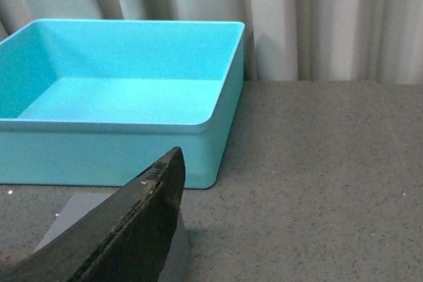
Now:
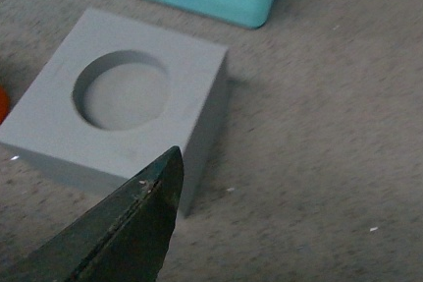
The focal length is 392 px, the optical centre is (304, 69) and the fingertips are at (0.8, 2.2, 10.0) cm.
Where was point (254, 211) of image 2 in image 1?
out of view
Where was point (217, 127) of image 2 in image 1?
[183, 272]
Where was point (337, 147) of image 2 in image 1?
[284, 265]
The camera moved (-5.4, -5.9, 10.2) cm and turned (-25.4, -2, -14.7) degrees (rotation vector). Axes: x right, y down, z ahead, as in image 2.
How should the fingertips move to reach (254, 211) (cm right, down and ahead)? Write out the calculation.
Match in image 1: out of view, so can't triangulate
Depth by eye: about 26.5 cm
Right of the camera = (x - centre x) * depth / focal length = (254 - 304) * 26.5 / 392 = -3.4 cm
Down from the camera = (y - centre y) * depth / focal length = (211 - 69) * 26.5 / 392 = 9.6 cm
From the fingertips = (right, down, depth) - fingertips = (-3.4, 9.6, 26.5) - (0.8, 2.2, 10.0) = (-4.2, 7.4, 16.5) cm
Between the fingers? no
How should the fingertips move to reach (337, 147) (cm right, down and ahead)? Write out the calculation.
Match in image 1: (284, 265)
Lens distortion: small
With the camera's turn undone = (284, 265) rotated by (25.4, 2, 14.7) degrees = (276, 70)
Parallax in y = 70 - 147 = -77 px
Pixels from centre = 70 - 69 = 1 px
Depth = (focal length * move down - pixels from centre * move ahead) / parallax = (392 * (-5.9) - 1 * 10.2) / (-77) = (-2312.8 - 10.2) / (-77) = -2323 / (-77) = 30.2 cm
Right of the camera = (x - centre x) * depth / focal length = (337 - 304) * 30.2 / 392 = 2.5 cm
Down from the camera = (y - centre y) * depth / focal length = (147 - 69) * 30.2 / 392 = 6.0 cm
From the fingertips = (right, down, depth) - fingertips = (2.5, 6.0, 30.2) - (0.8, 2.2, 10.0) = (1.7, 3.8, 20.2) cm
Between the fingers? no
